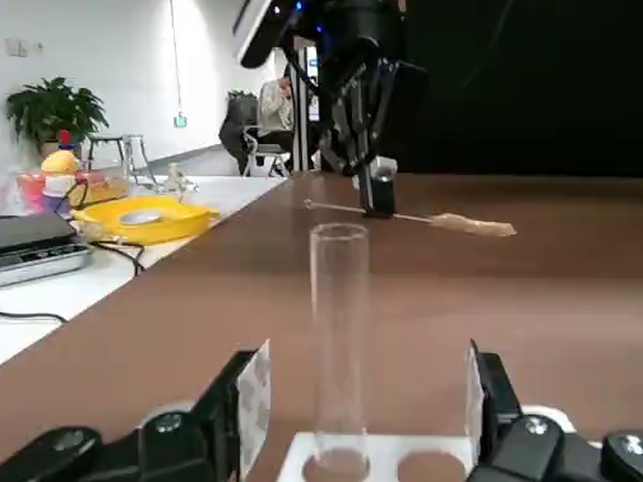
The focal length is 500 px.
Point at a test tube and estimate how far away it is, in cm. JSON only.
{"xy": [339, 250], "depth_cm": 15.3}
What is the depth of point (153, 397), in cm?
36.2
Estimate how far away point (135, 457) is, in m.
0.093
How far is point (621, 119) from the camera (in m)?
1.293
